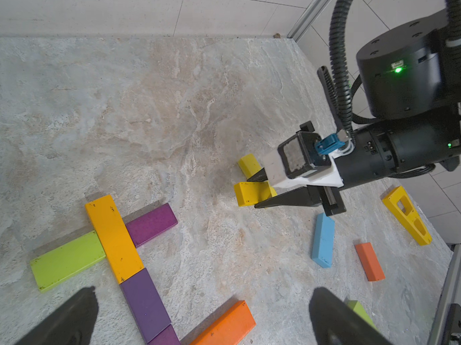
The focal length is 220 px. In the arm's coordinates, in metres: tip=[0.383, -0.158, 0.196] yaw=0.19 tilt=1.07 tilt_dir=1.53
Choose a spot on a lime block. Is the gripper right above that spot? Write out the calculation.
Lime block: pixel (67, 260)
Spot straight below the gripper: (139, 308)
Offset right in the image ≈ -0.075 m
Offset up in the image ≈ 0.037 m
Image right, in the arm's axes = (cos(yaw), sin(yaw)) = (cos(0.19), sin(0.19)) = (0.982, 0.189)
Image up, in the arm's axes = (-sin(yaw), cos(yaw)) = (-0.189, 0.982)
Move = offset right × image right + offset up × image up = -0.075 × (0.982, 0.189) + 0.037 × (-0.189, 0.982) = (-0.081, 0.022) m
New position = tip + move = (0.383, -0.158) + (-0.081, 0.022) = (0.302, -0.136) m
Length of the move = √((-0.081)² + 0.022²) = 0.084 m
Lined up (within 0.02 m)? 0.084 ≥ 0.02, so no
